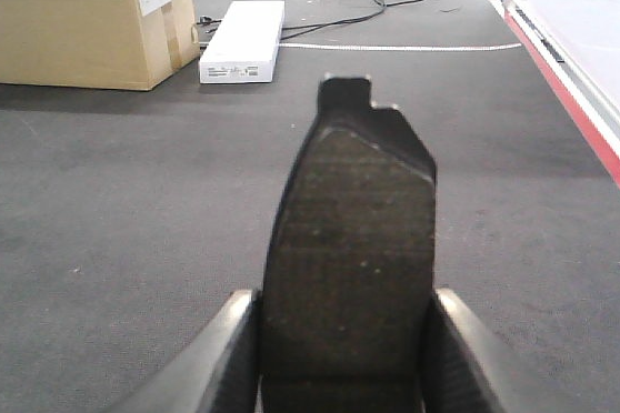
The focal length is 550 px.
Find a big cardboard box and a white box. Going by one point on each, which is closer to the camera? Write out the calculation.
Big cardboard box: at (73, 17), depth ≈ 97.5 cm
White box: at (242, 50), depth ≈ 110.6 cm
Compare the depths: 97.5 < 110.6
Closer to the camera: big cardboard box
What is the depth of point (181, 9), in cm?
112.5
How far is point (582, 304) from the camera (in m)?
0.509
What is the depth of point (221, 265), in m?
0.567
